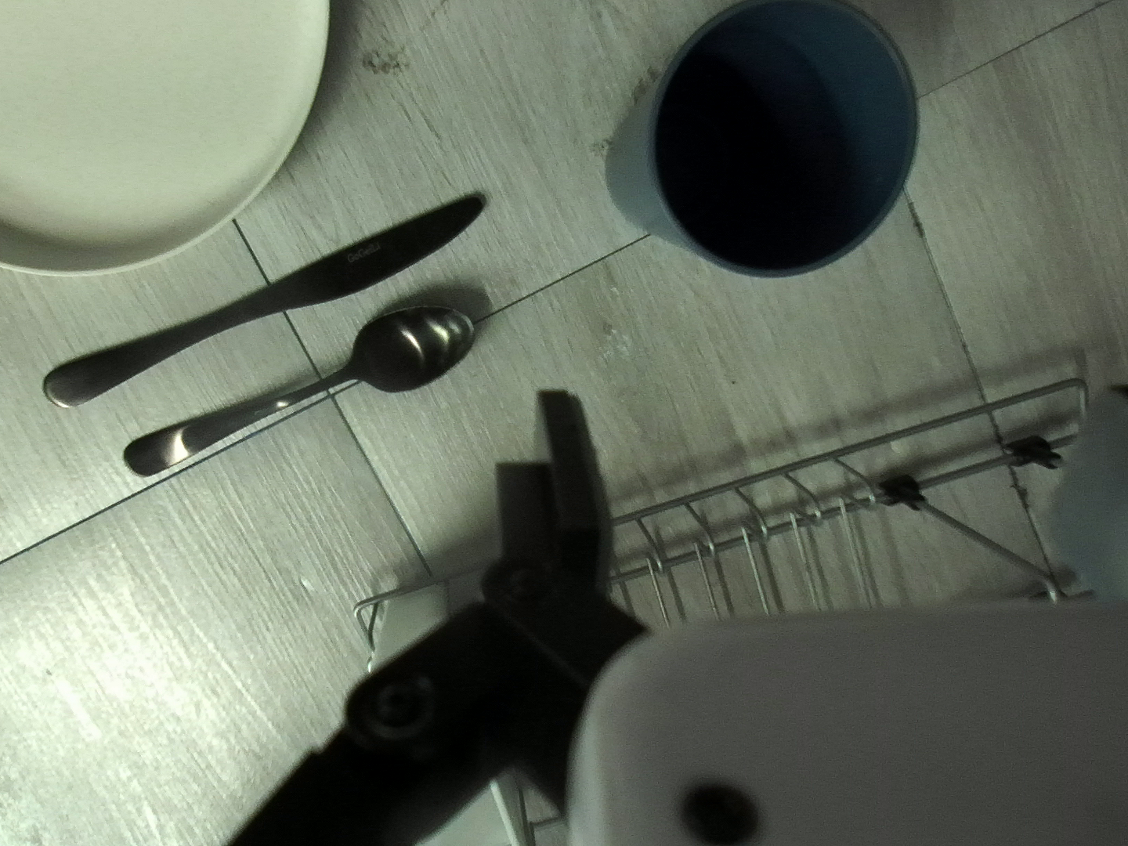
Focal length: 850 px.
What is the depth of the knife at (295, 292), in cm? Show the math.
True size ≈ 23.7 cm
Opposite edges: (47, 396), (475, 217)
Size in the image = √((475 - 47)² + (396 - 217)²) = 464 px
Distance = focal length · true size / size in the image = 850 · 23.7 / 464 = 43.4 cm
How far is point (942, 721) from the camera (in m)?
0.07
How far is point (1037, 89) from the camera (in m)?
0.42
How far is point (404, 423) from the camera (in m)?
0.44
